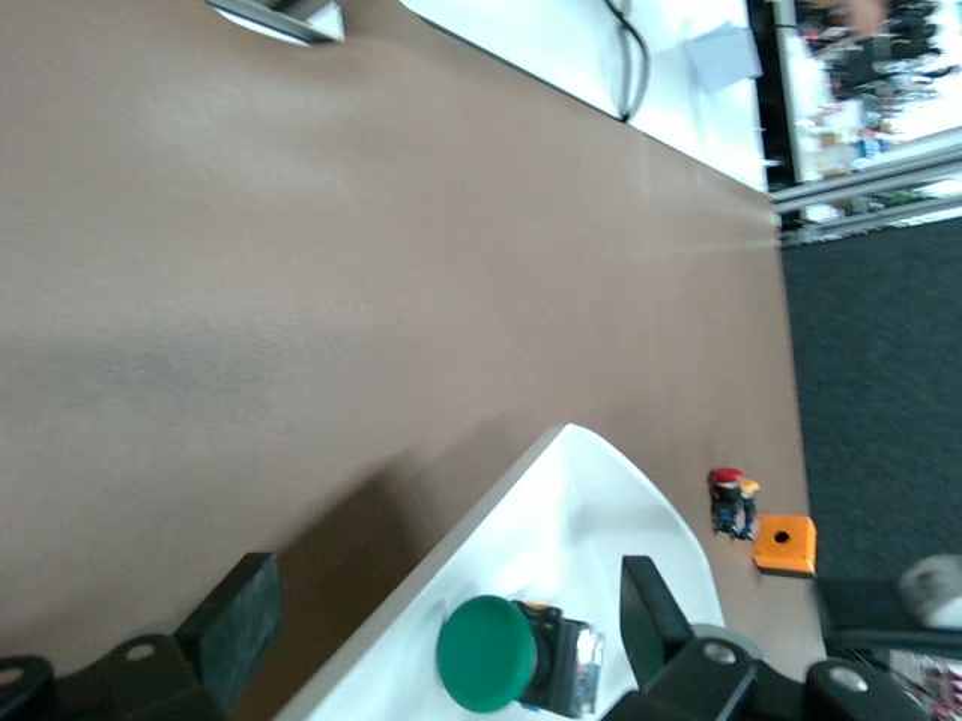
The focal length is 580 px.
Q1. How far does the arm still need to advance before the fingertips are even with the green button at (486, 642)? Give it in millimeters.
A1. Looks like 50mm.

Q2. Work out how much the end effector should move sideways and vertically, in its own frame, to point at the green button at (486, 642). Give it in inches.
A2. It's 0.4in to the right and 1.8in down in the gripper's frame.

